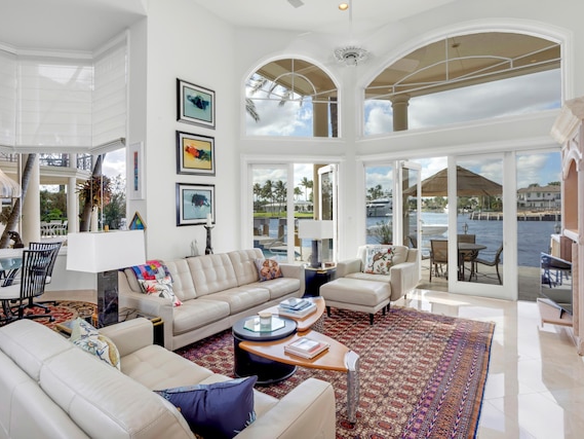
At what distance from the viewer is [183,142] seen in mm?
4963

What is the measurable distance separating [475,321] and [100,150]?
585 cm

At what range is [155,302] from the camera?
3175 millimetres

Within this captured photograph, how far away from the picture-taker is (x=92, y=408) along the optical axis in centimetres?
105

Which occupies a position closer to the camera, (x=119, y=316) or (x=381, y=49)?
(x=119, y=316)

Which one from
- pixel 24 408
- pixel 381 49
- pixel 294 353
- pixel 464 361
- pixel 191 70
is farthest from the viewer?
pixel 381 49

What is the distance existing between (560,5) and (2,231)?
32.2 ft

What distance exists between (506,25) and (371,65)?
7.05 ft

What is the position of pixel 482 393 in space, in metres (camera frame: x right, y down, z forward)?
(1.45, 1.32, 2.54)

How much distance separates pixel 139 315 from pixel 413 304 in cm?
359

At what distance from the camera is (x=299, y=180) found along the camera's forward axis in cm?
630

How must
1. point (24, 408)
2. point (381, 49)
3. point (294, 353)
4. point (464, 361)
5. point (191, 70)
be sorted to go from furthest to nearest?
1. point (381, 49)
2. point (191, 70)
3. point (464, 361)
4. point (294, 353)
5. point (24, 408)

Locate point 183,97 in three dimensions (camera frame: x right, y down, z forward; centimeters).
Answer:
(-154, -173, 493)

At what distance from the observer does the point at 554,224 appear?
16.0ft

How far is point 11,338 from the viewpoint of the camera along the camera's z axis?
1.62 metres

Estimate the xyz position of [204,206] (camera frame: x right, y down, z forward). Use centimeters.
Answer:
(-133, -21, 532)

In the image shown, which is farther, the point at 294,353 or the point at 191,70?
the point at 191,70

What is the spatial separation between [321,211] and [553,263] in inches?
143

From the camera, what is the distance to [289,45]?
6.12 m

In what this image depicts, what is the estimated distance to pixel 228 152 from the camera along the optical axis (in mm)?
5775

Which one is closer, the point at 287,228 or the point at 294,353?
the point at 294,353

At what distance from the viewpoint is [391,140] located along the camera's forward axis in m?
5.99

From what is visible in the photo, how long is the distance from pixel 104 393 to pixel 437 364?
2801 millimetres
